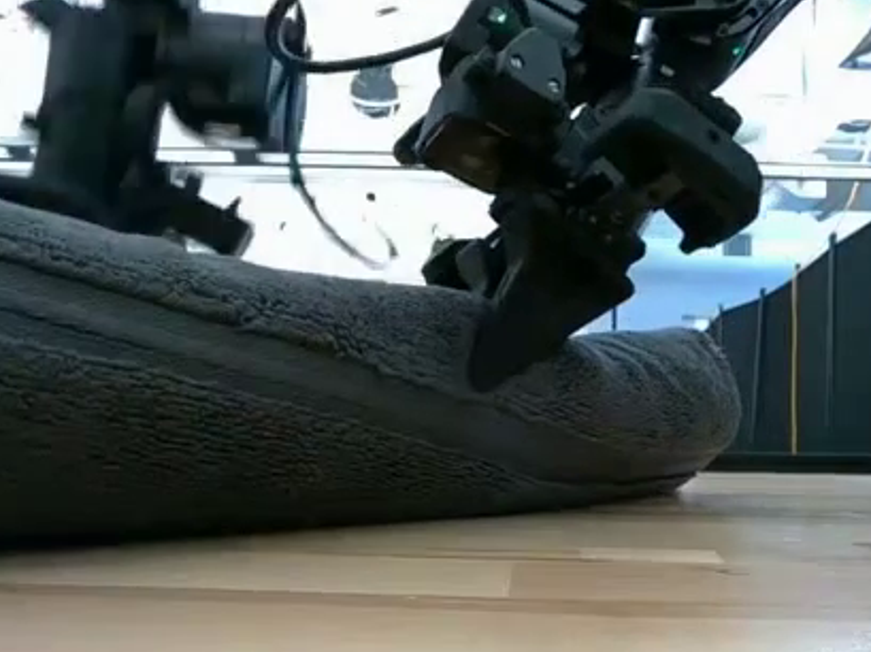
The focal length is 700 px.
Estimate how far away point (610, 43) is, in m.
0.369
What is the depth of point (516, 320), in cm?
27.9
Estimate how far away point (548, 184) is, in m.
0.304
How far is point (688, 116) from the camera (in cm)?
24.1
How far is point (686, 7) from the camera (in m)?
0.336
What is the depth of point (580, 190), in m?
0.284
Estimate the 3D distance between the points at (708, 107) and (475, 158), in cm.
13.4
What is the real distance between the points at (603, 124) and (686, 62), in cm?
15.0
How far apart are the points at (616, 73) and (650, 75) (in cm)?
1.8
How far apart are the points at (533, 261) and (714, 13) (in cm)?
17.0
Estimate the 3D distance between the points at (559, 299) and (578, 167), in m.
0.058
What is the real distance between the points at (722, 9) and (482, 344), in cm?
21.0
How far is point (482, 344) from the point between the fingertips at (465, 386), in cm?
1.9
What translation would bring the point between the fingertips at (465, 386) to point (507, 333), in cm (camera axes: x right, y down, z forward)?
1.7, -2.1, 0.0
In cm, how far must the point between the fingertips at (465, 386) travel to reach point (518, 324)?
3.3
